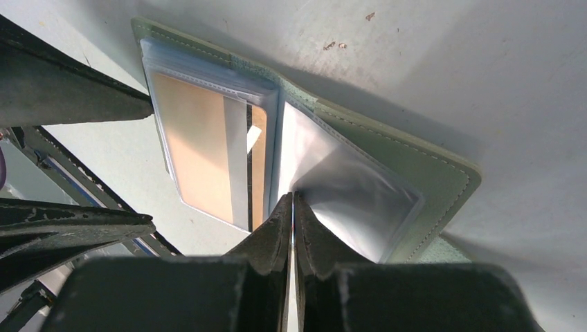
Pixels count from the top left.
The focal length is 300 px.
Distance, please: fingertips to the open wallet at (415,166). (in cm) Roughly 6.4 cm.
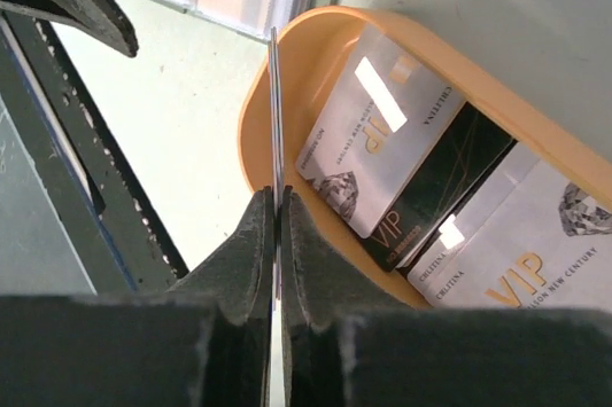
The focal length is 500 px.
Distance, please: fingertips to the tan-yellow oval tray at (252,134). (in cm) Roughly 8.8 cm.
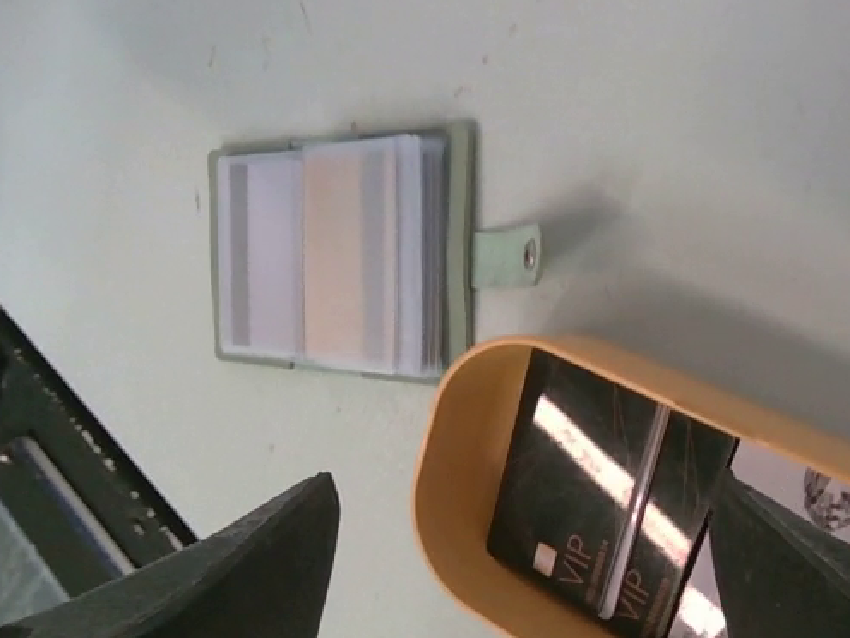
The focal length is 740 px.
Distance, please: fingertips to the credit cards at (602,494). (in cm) Roughly 11.2 cm.
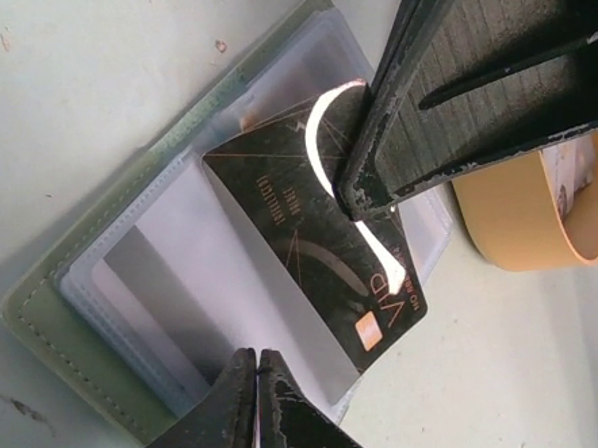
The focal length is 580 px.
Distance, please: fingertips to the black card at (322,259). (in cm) Roughly 4.3 cm.
